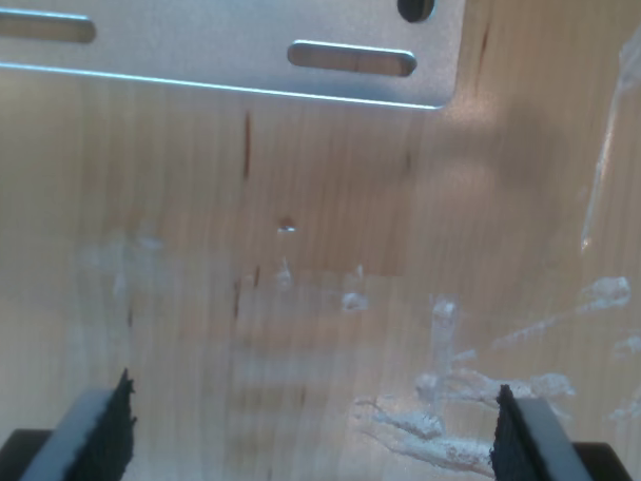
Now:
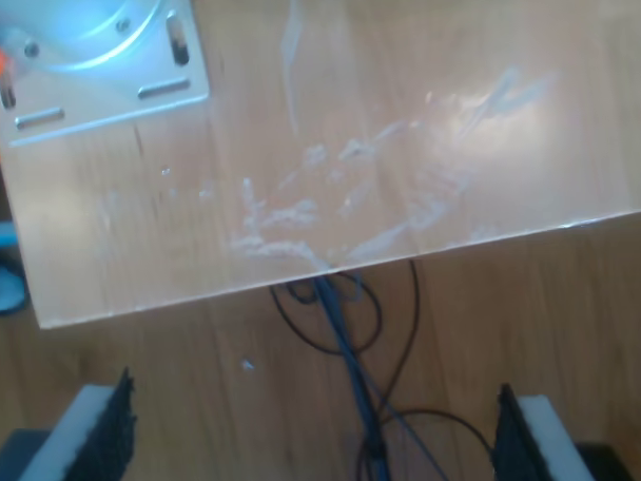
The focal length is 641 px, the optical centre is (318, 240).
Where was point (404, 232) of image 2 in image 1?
out of view
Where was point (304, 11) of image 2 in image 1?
out of view
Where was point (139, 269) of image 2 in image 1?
[163, 410]
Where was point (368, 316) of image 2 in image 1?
hidden
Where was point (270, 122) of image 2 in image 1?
[547, 198]
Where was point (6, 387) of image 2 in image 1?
out of view
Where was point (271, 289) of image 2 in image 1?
hidden
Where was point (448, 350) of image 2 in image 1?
hidden
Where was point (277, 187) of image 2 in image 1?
[511, 332]
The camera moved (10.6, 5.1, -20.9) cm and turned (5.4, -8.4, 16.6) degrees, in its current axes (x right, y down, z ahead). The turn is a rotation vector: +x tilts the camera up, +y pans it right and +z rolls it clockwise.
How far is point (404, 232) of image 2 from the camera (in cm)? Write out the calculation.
Match in image 1: out of view, so can't triangulate
Depth ≈ 36.7 cm
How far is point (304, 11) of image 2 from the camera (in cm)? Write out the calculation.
Match in image 1: out of view, so can't triangulate
Depth ≈ 35.9 cm
